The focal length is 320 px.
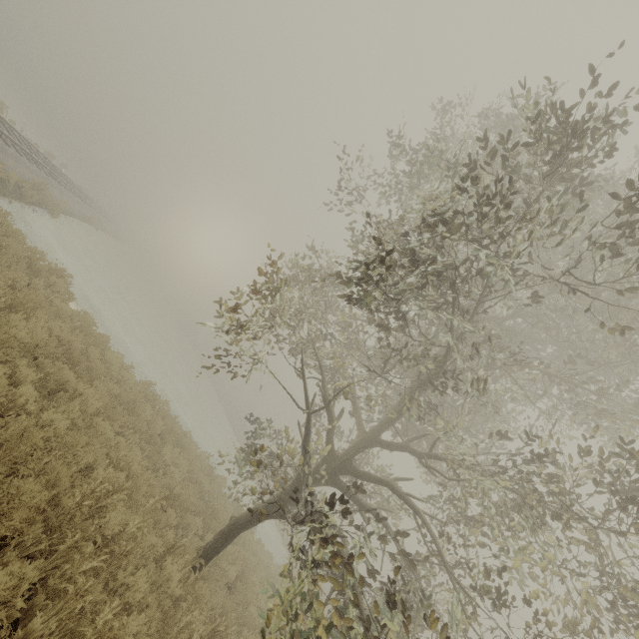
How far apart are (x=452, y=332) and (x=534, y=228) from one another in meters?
3.00

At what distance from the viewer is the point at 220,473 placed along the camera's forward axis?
713 inches

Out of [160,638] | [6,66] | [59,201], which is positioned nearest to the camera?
[160,638]

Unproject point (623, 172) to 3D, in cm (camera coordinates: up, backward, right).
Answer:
(431, -936, 891)

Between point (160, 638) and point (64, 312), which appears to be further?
point (64, 312)

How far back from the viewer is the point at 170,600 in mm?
5648

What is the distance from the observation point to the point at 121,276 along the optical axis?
33219 millimetres

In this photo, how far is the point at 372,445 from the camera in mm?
8484

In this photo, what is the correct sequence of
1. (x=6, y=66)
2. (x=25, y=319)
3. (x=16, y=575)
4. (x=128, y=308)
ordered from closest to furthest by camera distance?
(x=16, y=575) → (x=25, y=319) → (x=128, y=308) → (x=6, y=66)

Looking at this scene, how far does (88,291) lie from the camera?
15.8 m

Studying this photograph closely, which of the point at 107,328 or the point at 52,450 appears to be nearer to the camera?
the point at 52,450

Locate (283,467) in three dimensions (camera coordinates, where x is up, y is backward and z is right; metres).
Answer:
(-5.53, -11.91, -1.36)

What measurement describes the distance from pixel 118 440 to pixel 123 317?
15495 mm

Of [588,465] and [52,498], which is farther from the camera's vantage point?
[588,465]

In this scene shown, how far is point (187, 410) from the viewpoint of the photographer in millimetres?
20859

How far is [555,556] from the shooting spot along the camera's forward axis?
5059mm

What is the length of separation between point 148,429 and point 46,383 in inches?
160

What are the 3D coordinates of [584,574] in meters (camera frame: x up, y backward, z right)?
(-4.05, -5.07, 4.20)

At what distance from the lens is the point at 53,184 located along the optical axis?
19.2 meters

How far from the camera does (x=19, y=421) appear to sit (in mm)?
5051

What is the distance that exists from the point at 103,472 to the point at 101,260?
1081 inches
